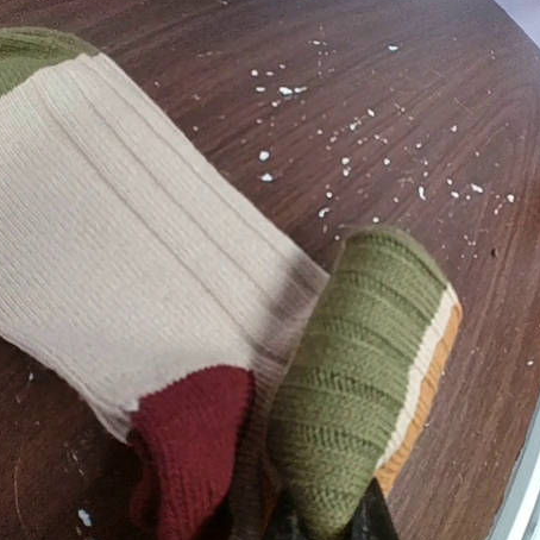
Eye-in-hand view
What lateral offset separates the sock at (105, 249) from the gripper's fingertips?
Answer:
left: 6.1 centimetres
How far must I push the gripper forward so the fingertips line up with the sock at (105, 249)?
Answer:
2.8 centimetres
